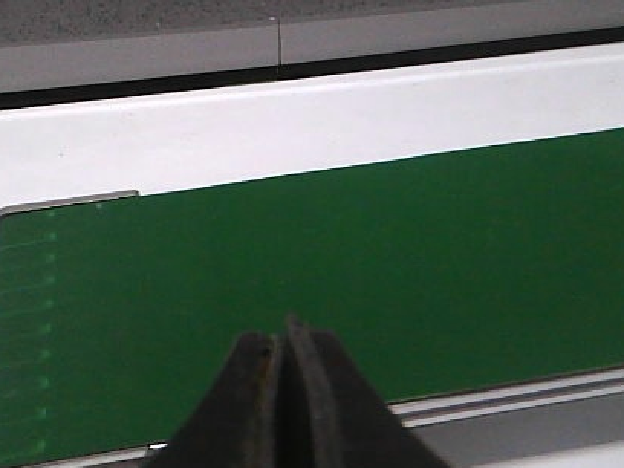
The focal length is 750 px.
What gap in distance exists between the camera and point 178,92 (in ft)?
1.940

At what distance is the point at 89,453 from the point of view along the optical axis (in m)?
0.308

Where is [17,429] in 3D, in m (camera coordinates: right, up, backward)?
(-0.124, -0.082, -0.315)

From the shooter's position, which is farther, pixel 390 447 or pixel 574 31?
pixel 574 31

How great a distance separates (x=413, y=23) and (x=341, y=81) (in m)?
0.072

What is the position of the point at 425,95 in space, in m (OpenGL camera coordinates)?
(0.089, 0.108, -0.588)

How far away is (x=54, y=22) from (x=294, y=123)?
188mm

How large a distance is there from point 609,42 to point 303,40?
0.259 m

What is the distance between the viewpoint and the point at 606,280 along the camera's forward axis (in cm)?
37.1

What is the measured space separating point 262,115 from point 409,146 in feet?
0.376

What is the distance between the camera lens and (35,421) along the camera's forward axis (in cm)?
31.8

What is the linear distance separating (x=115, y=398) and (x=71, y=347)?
0.036m

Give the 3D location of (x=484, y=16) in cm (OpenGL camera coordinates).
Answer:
(13.5, 17.2, -59.4)

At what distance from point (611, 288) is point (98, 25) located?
387mm

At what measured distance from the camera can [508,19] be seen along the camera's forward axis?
23.58 inches

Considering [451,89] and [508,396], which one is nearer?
[508,396]

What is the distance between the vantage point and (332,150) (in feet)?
1.781

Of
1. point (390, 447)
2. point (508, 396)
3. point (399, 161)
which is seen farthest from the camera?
point (399, 161)

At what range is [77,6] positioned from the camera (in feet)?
1.718

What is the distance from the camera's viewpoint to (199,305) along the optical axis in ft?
1.182

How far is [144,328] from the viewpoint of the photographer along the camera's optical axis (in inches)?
13.82

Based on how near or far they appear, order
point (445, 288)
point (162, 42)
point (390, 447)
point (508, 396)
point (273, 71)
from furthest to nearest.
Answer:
point (273, 71) → point (162, 42) → point (445, 288) → point (508, 396) → point (390, 447)
